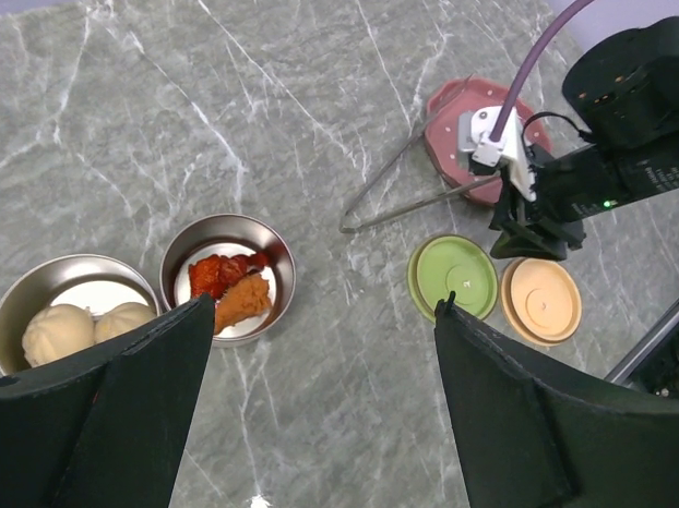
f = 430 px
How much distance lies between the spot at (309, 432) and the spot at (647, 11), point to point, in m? 0.800 meters
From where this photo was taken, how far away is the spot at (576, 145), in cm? 64.4 centimeters
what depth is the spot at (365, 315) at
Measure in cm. 46.2 centimeters
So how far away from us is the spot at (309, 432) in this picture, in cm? 40.9 centimeters
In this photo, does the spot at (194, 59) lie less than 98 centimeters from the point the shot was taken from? yes
